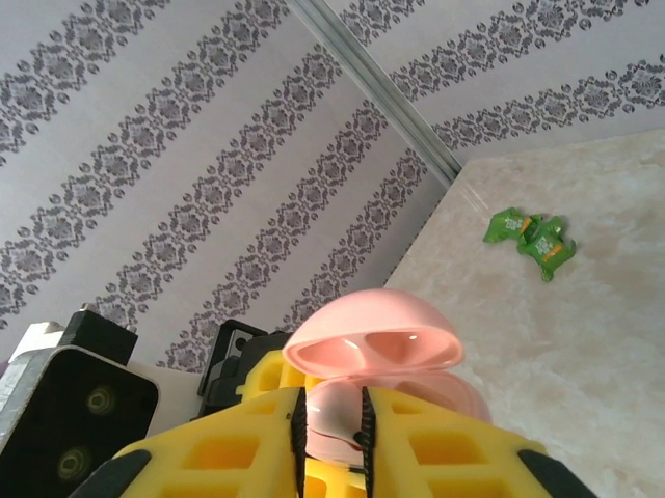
narrower than 10 mm, the lid at (375, 331)?
no
Give me the range from the camera to the lid at (375, 331).
96 mm
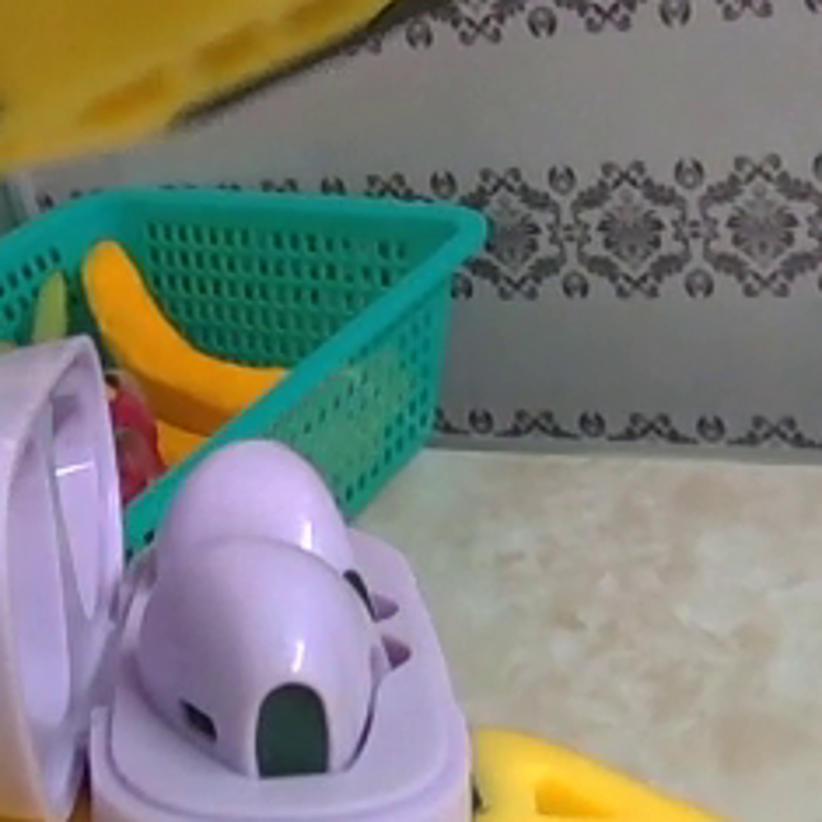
Give me the range from the camera to the lilac earbud at (253, 645).
73 mm
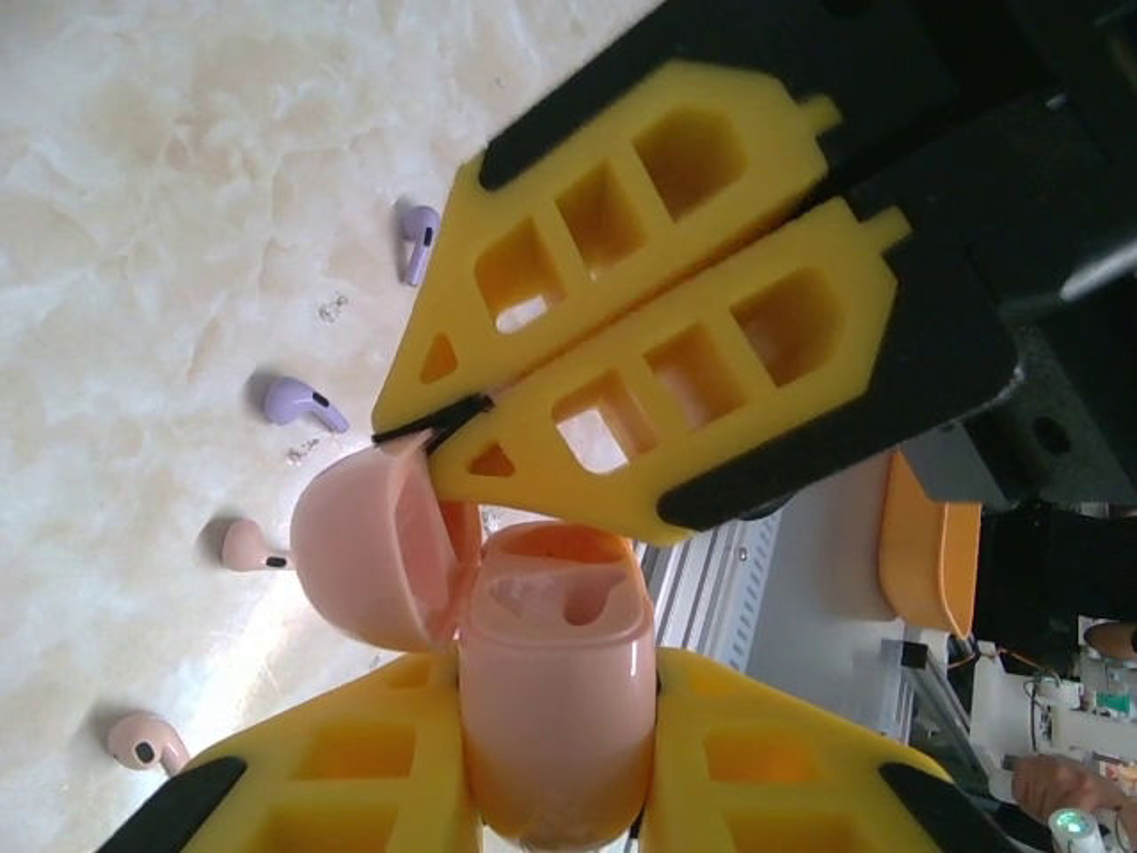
Give me the range from the camera to the lid at (384, 555).
76 mm
